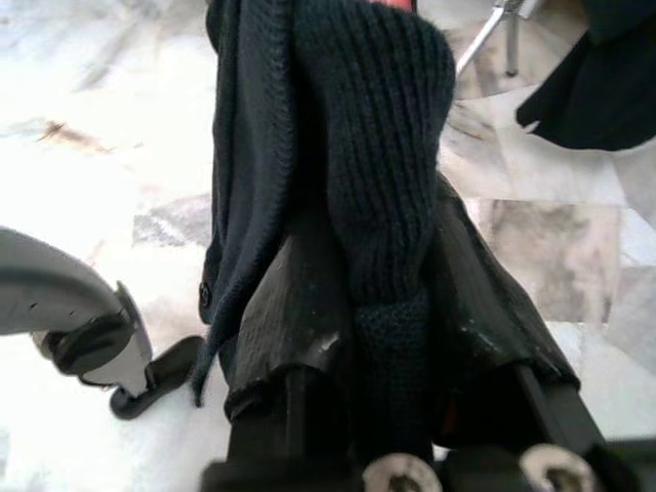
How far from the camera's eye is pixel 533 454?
0.062 m

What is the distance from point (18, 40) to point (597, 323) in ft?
5.458

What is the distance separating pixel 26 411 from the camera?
0.731 m

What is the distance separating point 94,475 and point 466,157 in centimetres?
105.4

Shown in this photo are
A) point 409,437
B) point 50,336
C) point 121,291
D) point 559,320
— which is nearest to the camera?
point 409,437

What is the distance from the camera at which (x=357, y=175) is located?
58mm

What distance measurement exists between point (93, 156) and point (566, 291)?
116.1 centimetres

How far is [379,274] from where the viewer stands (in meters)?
0.059

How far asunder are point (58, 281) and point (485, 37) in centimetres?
99.5

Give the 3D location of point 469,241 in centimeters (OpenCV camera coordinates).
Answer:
(2.2, 0.0, 6.5)

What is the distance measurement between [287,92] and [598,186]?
49.03 inches

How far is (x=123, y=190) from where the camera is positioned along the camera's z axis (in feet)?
3.173

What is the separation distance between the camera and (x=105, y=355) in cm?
42.5

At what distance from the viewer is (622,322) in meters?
0.913

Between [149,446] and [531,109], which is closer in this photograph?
[149,446]

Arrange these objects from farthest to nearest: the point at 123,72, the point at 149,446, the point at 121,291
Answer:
the point at 123,72 > the point at 149,446 > the point at 121,291

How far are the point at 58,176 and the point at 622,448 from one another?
114.9 centimetres

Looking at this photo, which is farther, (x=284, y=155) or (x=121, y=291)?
(x=121, y=291)

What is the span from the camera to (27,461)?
69.8 centimetres

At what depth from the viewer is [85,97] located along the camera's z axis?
1084mm

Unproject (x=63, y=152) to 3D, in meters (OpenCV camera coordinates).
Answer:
(-0.653, -0.214, 1.000)

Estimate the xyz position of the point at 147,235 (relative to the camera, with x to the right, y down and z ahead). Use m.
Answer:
(-0.410, -0.010, 0.921)

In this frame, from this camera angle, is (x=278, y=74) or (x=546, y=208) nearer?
(x=278, y=74)
